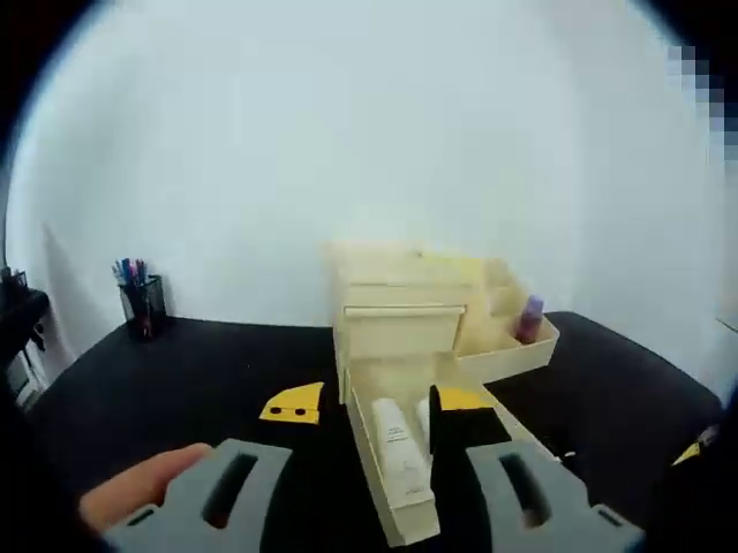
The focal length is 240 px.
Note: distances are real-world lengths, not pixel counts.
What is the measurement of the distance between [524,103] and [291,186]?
582 millimetres

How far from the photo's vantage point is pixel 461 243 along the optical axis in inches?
17.99

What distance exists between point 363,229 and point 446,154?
0.214m

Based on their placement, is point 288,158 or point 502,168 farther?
point 502,168

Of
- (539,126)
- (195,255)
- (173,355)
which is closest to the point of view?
(173,355)

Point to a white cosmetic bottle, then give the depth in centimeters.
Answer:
(398,447), 17.1 centimeters

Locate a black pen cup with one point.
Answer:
(141, 302)

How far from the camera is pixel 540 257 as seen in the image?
1.694 feet

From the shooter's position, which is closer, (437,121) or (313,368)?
(313,368)

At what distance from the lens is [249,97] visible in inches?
12.00

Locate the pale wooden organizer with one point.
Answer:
(404, 288)

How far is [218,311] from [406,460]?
1.344 feet

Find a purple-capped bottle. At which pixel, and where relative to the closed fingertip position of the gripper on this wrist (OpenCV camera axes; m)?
(531, 313), offset (0.252, 0.009, 0.201)

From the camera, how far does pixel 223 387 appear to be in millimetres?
236

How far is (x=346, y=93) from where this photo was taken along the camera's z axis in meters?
0.340

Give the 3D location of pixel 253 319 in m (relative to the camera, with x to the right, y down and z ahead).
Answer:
(-0.225, 0.082, 0.414)

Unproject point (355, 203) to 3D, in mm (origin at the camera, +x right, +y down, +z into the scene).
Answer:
(-30, -122, 397)

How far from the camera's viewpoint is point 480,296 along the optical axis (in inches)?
15.01

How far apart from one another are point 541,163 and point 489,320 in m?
0.434

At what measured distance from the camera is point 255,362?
30.4cm

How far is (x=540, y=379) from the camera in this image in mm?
287
